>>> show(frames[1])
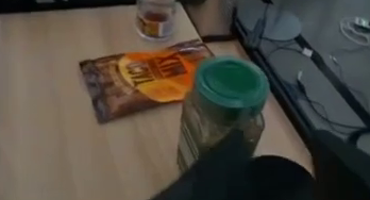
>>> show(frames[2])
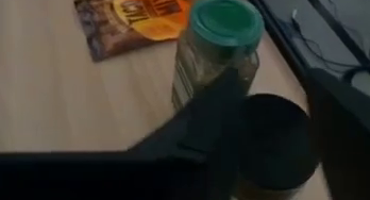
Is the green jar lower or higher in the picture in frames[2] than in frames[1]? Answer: higher
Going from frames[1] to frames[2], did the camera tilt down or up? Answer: down
